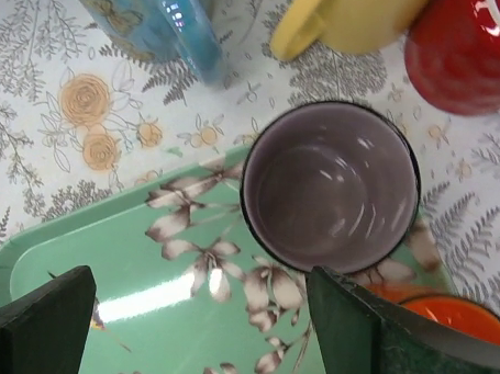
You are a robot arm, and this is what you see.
Prompt: Suppose a grasp at the current spot misses the red mug seen at (478,45). Seen from the camera, which side of the red mug seen at (478,45) did the empty grasp land on, right or left?
Response: left

Prompt: Which side of the floral teal mug seen at (151,1) needs a block so the red mug seen at (478,45) can't slide sideways into it, right or left, from the camera's view?
Response: right

Prompt: If the camera wanted to lean toward the floral teal mug seen at (151,1), which way would it lean, right or left?
Response: left

